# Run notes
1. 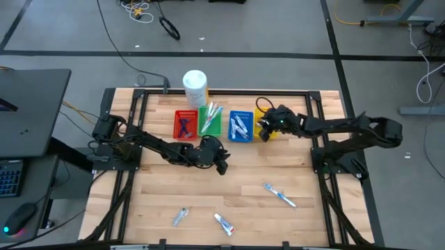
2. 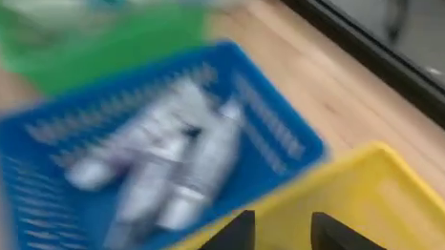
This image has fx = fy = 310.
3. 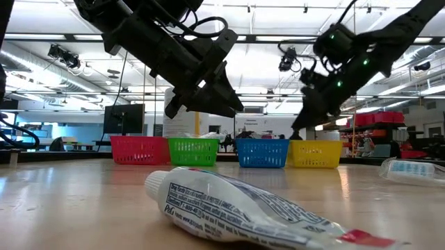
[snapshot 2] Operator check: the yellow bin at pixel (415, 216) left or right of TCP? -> Right.
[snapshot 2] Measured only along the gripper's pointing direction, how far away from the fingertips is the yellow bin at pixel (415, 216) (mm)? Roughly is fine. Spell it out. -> Forty-nine millimetres.
